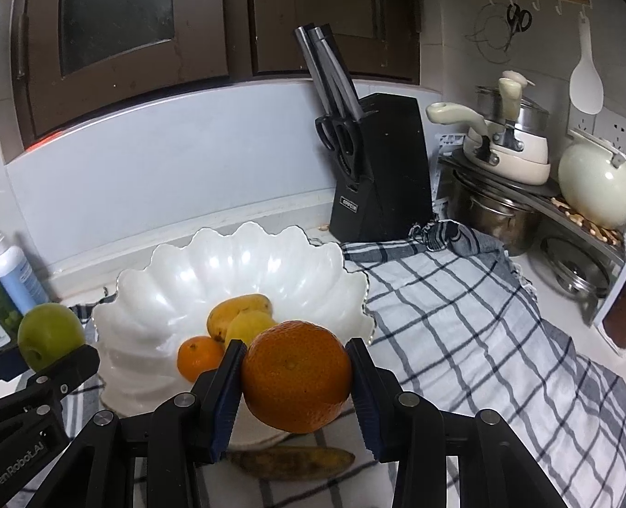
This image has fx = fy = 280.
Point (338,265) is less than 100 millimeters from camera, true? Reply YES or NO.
NO
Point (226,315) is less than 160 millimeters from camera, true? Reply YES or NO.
NO
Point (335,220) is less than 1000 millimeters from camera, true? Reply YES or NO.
YES
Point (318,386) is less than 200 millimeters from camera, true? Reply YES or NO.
YES
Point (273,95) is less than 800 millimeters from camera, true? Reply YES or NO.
YES
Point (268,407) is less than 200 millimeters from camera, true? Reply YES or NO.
YES
